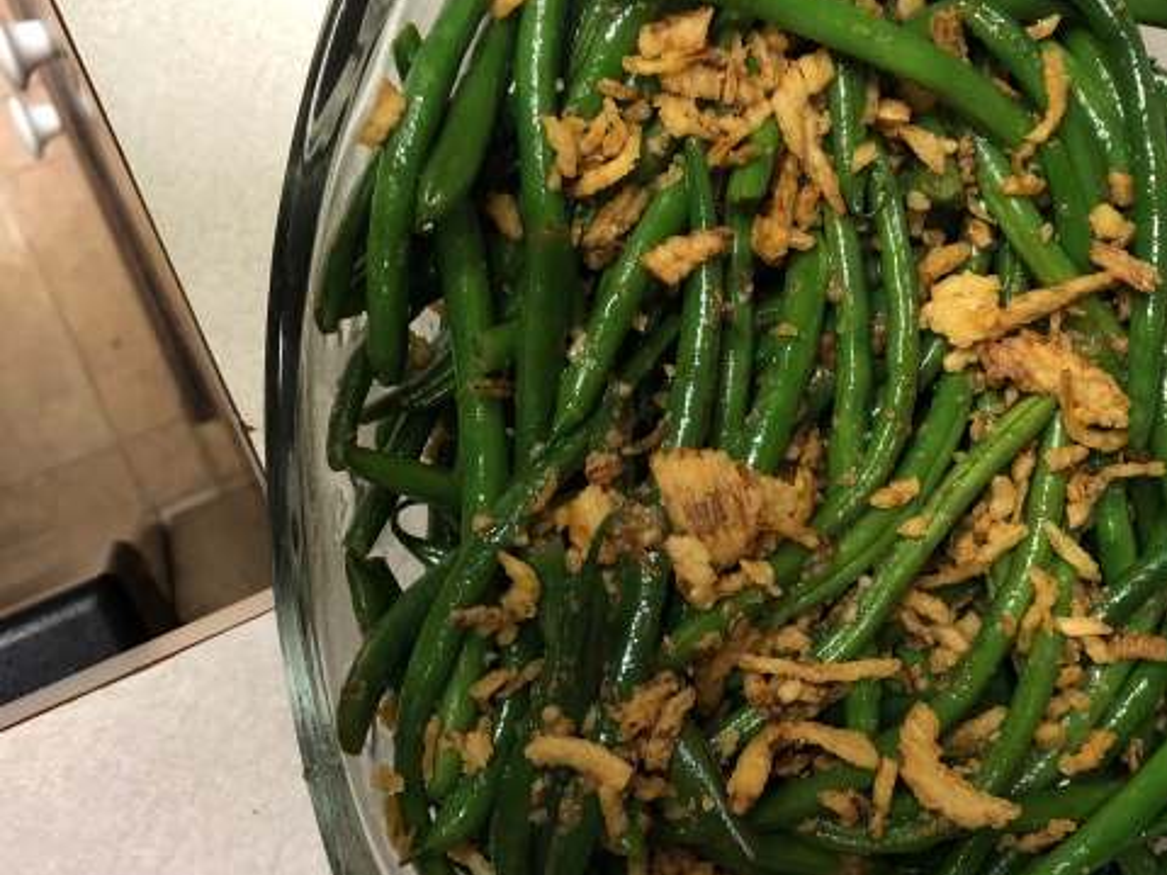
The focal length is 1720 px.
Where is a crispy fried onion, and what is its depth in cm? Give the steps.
Location: (985, 314)
Opposite edges: (922, 319), (1112, 283)
Size in the image = √((1112 − 922)² + (319 − 283)²) = 193 px
Physical size ≈ 3.6 cm
Depth = focal length × physical size / size in the image = 1720 × 3.6 / 193 = 32.1 cm
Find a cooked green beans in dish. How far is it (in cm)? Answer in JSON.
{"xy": [810, 421], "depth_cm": 32.9}
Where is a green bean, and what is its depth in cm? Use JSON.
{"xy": [545, 105], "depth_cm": 31.3}
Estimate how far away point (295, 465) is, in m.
0.343
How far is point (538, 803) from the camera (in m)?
0.307
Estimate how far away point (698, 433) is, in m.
0.313
